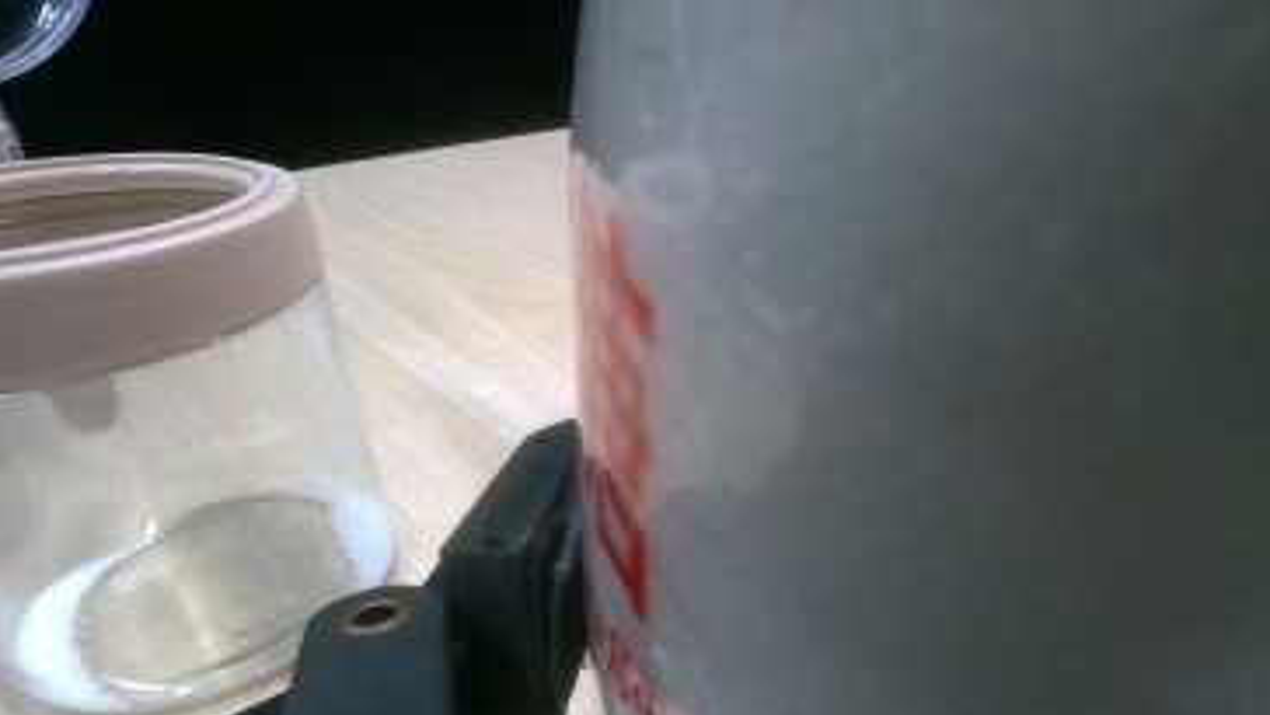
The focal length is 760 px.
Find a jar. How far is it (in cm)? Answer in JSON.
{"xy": [193, 521], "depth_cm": 13.7}
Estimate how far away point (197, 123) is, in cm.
56.3
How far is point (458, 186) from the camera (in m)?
0.503
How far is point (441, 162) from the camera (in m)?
0.559
